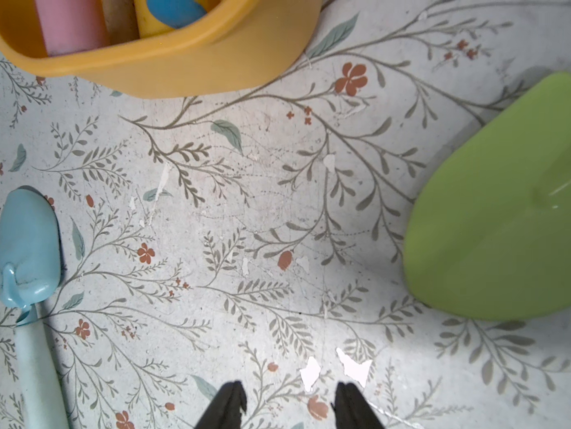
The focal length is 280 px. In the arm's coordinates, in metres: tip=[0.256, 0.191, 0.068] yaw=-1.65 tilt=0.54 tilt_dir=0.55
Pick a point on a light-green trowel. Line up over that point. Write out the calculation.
Light-green trowel: pixel (539, 213)
Where the gripper would land: (329, 334)
Error right in the picture ≈ 0.090 m
Error up in the picture ≈ 0.061 m
Picture right, in the arm's axes = (cos(yaw), sin(yaw)) = (cos(-1.65), sin(-1.65)) = (-0.079, -0.997)
Picture up, in the arm's axes = (-sin(yaw), cos(yaw)) = (0.997, -0.079)
Move = error right × picture right + error up × picture up = 0.090 × (-0.079, -0.997) + 0.061 × (0.997, -0.079) = (0.054, -0.095) m
New position = tip + move = (0.256, 0.191) + (0.054, -0.095) = (0.310, 0.096) m
Distance to move = √(0.054² + (-0.095)²) = 0.109 m
Lined up before the move (within 0.02 m)? 0.109 ≥ 0.02, so no
